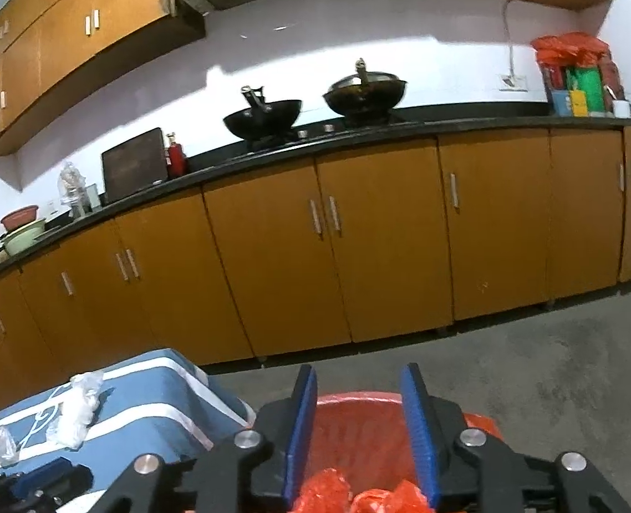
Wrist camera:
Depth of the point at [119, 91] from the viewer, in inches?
59.1
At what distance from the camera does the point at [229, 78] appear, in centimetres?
145.9
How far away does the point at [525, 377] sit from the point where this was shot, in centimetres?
86.3
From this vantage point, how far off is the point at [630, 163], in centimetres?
85.2
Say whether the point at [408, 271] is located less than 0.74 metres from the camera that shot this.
No.
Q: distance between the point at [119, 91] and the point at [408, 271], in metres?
1.766
